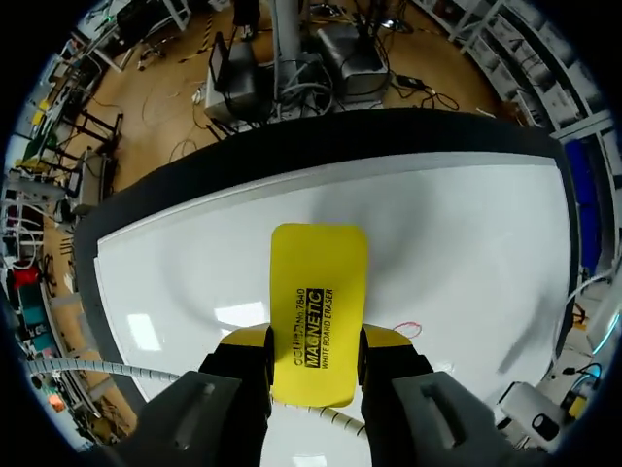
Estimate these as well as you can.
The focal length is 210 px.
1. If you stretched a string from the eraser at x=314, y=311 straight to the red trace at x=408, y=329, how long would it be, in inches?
The distance is about 5in.
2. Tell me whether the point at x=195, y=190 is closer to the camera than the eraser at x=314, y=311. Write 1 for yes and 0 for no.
0
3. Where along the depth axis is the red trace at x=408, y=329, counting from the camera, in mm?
Maybe 167mm.
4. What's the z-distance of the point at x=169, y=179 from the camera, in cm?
It's roughly 17cm from the lens.
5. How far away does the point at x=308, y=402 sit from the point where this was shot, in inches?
It's roughly 3in from the lens.
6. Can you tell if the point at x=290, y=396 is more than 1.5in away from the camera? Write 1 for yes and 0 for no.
1
